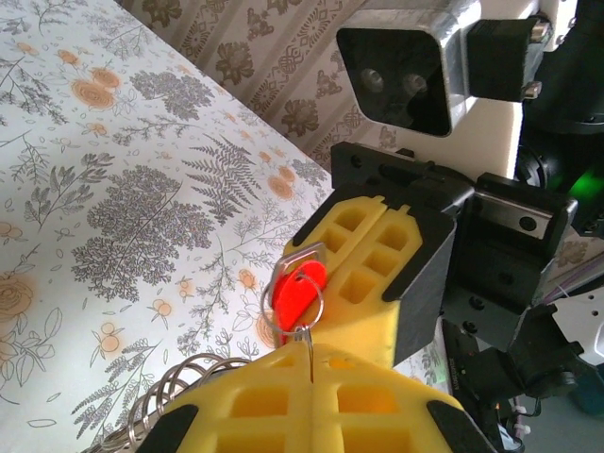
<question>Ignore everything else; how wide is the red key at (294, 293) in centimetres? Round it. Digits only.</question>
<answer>2</answer>
